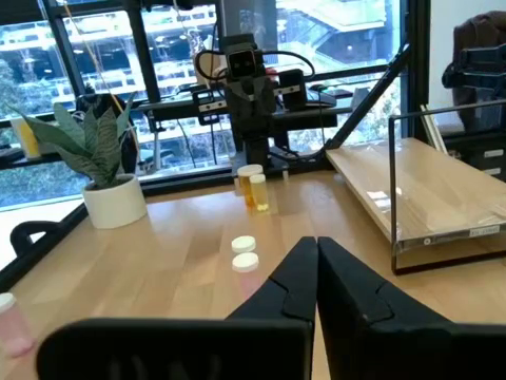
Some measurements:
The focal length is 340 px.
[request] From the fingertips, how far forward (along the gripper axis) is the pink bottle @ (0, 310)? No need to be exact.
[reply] Still 7 in.
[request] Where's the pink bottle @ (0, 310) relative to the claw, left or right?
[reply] Should be left.
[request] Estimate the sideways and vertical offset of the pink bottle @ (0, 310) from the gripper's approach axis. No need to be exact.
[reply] Move the gripper 11 in left and 6 in down.
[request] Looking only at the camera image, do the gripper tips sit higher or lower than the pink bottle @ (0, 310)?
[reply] The gripper tips are higher in the camera image.
